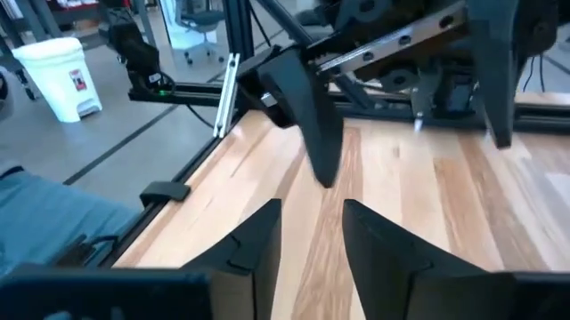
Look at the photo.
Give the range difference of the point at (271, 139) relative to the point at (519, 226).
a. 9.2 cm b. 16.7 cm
b

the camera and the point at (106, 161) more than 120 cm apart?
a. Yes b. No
a

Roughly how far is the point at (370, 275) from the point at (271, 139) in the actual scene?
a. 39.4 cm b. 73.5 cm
a

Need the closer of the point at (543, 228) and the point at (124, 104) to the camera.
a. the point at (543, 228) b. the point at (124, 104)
a

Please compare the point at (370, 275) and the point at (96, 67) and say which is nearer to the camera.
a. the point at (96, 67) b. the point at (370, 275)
b

